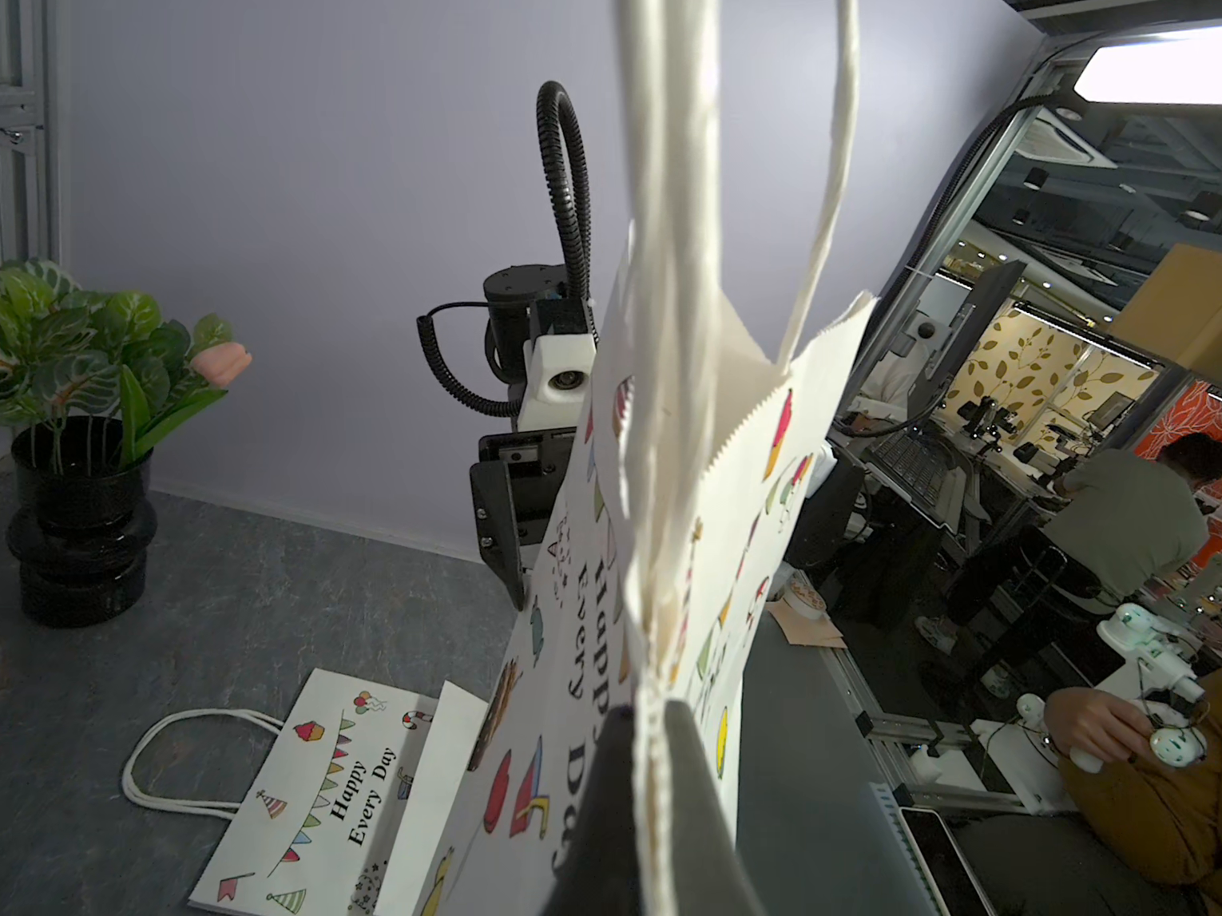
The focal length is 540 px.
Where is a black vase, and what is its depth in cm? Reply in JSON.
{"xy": [86, 521], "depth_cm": 49.5}
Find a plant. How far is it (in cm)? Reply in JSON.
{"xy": [86, 351], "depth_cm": 46.1}
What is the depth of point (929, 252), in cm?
76.1
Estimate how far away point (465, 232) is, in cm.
65.6
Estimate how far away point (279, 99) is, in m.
0.568
